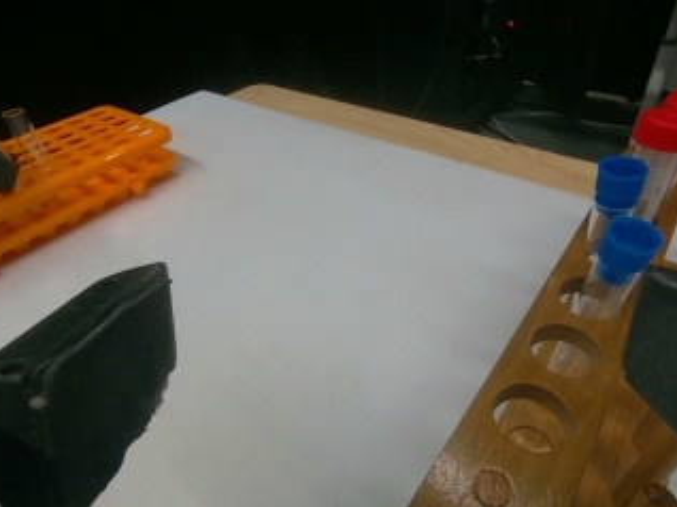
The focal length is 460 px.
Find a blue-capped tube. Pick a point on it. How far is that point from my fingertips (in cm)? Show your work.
Where the fingertips would meet: pixel (387, 282), depth ≈ 11.2 cm
Blue-capped tube: pixel (631, 241), depth ≈ 14.3 cm
Forward = object depth - fingertip depth = 14.3 - 11.2 = 3.1 cm
Right of the fingertips ≈ 7.8 cm
Down from the fingertips ≈ -1.1 cm
Straight-line distance = sqrt(forward^2 + right^2 + down^2) = sqrt(3.1^2 + 7.8^2 + (-1.1)^2) = 8.5 cm
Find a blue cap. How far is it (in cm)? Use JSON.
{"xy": [618, 180], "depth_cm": 16.4}
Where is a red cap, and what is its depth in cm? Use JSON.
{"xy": [665, 131], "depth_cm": 17.7}
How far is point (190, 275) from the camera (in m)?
0.335
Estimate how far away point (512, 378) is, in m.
0.149
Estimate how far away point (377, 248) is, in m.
0.343
